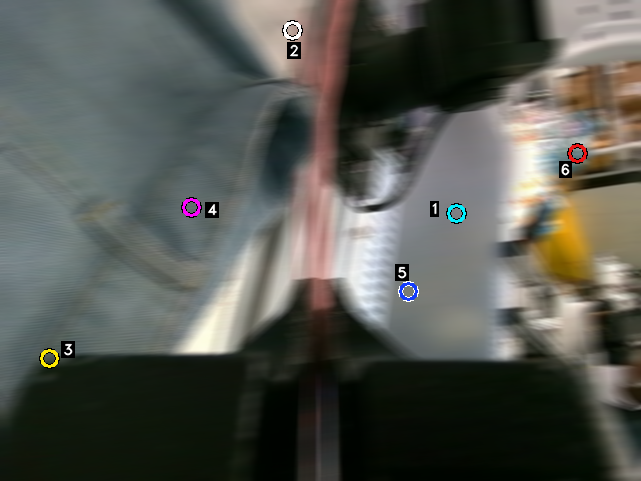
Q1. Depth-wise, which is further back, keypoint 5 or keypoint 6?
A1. keypoint 6

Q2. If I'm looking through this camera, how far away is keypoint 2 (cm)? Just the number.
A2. 29.9

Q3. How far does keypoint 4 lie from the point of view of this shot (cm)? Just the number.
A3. 18.5

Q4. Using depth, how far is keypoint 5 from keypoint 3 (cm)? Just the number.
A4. 30.8

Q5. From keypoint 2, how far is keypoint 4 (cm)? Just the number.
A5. 18.7

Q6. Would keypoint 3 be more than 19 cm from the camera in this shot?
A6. nope

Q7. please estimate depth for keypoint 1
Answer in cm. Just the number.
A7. 50.8

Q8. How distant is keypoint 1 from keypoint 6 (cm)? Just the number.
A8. 202.8

